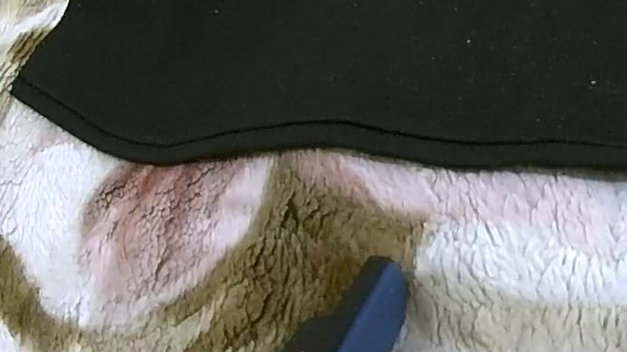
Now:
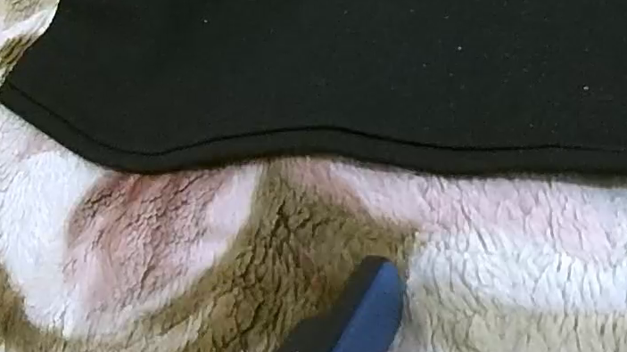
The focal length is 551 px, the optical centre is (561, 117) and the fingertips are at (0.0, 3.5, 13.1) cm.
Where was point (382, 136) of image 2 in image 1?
[390, 130]
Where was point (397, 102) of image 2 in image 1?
[406, 91]
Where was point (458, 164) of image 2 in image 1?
[466, 158]
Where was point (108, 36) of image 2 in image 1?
[119, 30]
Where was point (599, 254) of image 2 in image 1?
[603, 248]
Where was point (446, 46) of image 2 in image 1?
[454, 40]
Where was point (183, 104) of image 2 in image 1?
[195, 95]
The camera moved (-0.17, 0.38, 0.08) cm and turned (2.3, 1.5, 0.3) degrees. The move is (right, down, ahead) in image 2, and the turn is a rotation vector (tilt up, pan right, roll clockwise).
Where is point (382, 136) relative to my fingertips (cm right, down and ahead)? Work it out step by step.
In image 1: (390, 130)
Lens distortion: small
With the camera's turn undone = (390, 130) rotated by (-2.3, -1.5, -0.3) degrees = (374, 153)
Parallax in y = 153 - 136 = 17 px
Pixels from centre = 153 - 117 = 36 px
Depth = (focal length · move down - pixels from centre · move ahead) / parallax = (551 · 0.38 - 36 · 0.08) / 17 = (209.38 - 2.88) / 17 = 206.5 / 17 = 12.1 cm
Right of the camera ≈ -4.1 cm
Down from the camera ≈ 0.4 cm
Offset = (right, down, depth) - fingertips = (-4.1, 0.4, 12.1) - (0.0, 3.5, 13.1) = (-4.1, -3.1, -1.0) cm
Between the fingers? no
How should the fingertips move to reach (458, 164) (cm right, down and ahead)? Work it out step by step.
In image 1: (466, 158)
Lens distortion: small
With the camera's turn undone = (466, 158) rotated by (-2.3, -1.5, -0.3) degrees = (451, 181)
Parallax in y = 181 - 164 = 17 px
Pixels from centre = 181 - 117 = 64 px
Depth = (focal length · move down - pixels from centre · move ahead) / parallax = (551 · 0.38 - 64 · 0.08) / 17 = (209.38 - 5.12) / 17 = 204.26 / 17 = 12.0 cm
Right of the camera = (x - centre x) · depth / focal length = (458 - 561) · 12.0 / 551 = -2.2 cm
Down from the camera = (y - centre y) · depth / focal length = (164 - 117) · 12.0 / 551 = 1.0 cm
Offset = (right, down, depth) - fingertips = (-2.2, 1.0, 12.0) - (0.0, 3.5, 13.1) = (-2.2, -2.5, -1.1) cm
Between the fingers? no
